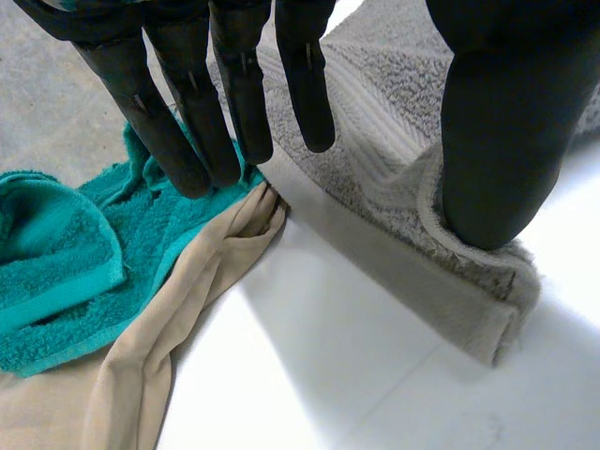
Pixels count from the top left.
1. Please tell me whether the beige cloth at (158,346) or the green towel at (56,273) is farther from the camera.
The green towel.
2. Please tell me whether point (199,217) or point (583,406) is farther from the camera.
Point (199,217).
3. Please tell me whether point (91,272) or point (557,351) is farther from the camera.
Point (91,272).
